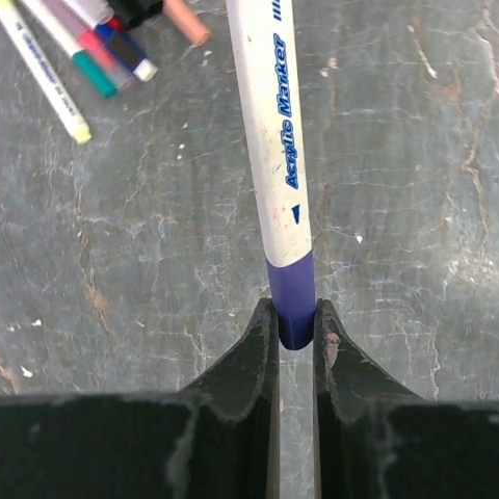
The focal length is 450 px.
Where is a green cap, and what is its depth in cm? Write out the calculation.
Pixel: (84, 61)
Opposite edges: (76, 53), (113, 95)
Size in the image = sqrt((113 - 76)**2 + (95 - 53)**2) = 56 px
Physical size ~ 3.3 cm
Depth = focal length * physical size / size in the image = 450 * 3.3 / 56 = 26.5 cm
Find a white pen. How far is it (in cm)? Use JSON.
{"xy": [23, 38], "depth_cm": 28.3}
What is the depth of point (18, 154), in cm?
31.3
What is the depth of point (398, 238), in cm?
29.5
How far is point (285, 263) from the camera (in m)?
0.113
